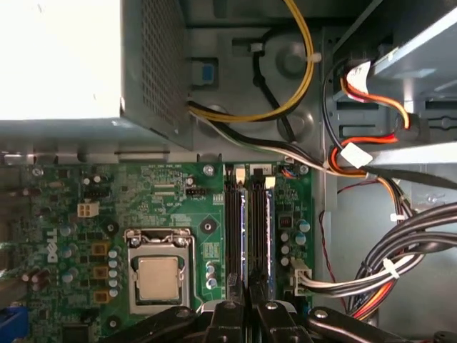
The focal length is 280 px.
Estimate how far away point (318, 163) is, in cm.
20.6
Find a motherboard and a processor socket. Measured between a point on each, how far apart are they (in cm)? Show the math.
Motherboard: at (172, 201), depth ≈ 21.8 cm
Processor socket: at (158, 274), depth ≈ 21.3 cm
Offset in the image plane ≈ 5.6 cm
Depth offset = 21.8 − 21.3 = 0.5 cm
Straight-line distance = √(offset in the image plane² + depth offset²) = √(5.6² + 0.5²) = 5.6 cm
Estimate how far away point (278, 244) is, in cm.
21.1
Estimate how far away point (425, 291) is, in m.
0.239
